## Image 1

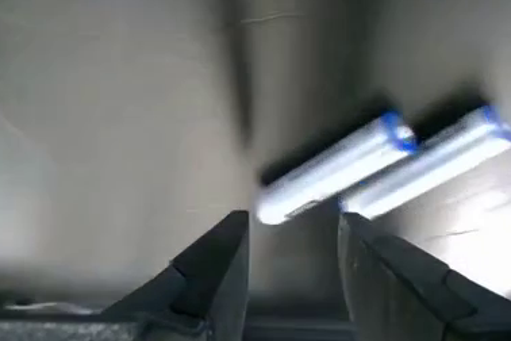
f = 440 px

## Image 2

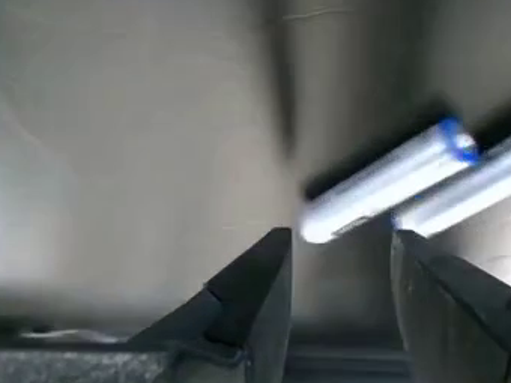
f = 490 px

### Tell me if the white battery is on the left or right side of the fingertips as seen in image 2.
right

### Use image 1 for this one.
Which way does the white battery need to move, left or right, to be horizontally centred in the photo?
left

